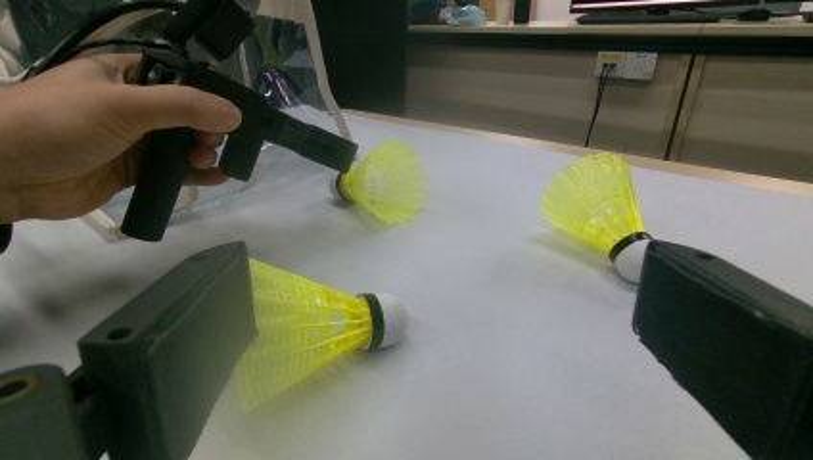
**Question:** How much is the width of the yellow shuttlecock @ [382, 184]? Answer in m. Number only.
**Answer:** 0.059

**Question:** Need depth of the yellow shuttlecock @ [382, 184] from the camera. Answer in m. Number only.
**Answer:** 0.348

